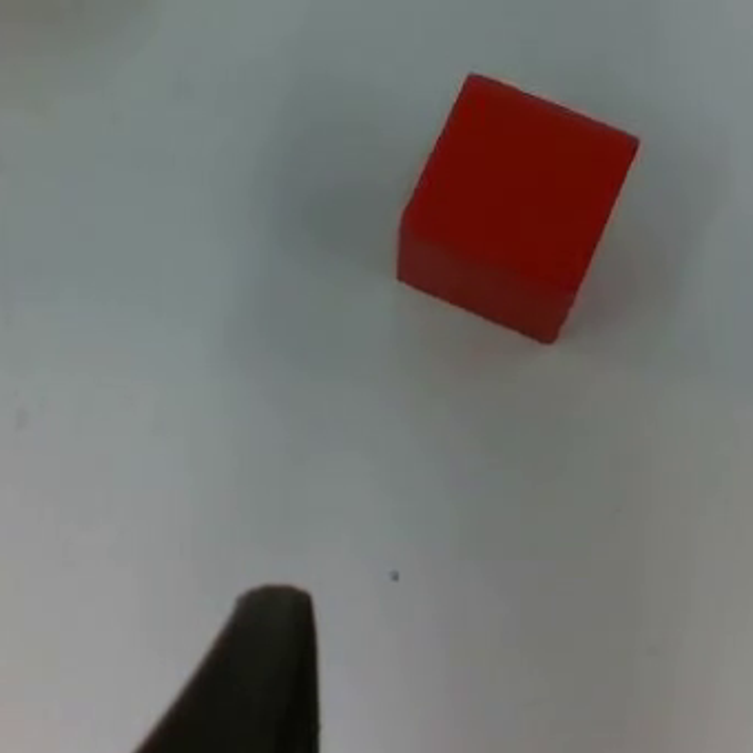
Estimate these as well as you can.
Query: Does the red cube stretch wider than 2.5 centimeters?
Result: Yes.
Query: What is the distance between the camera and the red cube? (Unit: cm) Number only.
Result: 34.1
